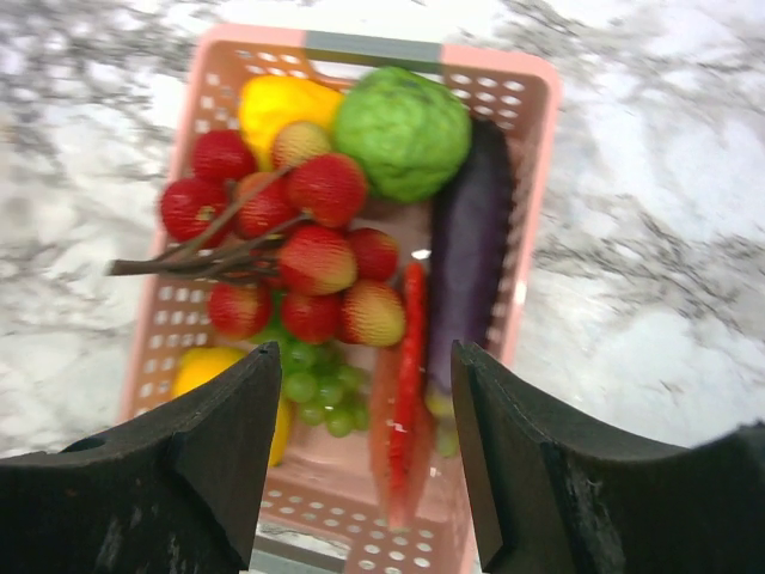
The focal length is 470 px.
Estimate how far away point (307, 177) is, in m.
0.231
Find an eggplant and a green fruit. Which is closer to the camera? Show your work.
Eggplant: pixel (471, 208), depth ≈ 27.9 cm
Green fruit: pixel (402, 124), depth ≈ 23.2 cm
Comparison: 23.2 < 27.9
Closer to the camera: green fruit
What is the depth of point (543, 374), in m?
0.314
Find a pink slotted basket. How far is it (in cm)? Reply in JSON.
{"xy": [319, 493], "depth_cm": 32.5}
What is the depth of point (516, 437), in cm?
7.6
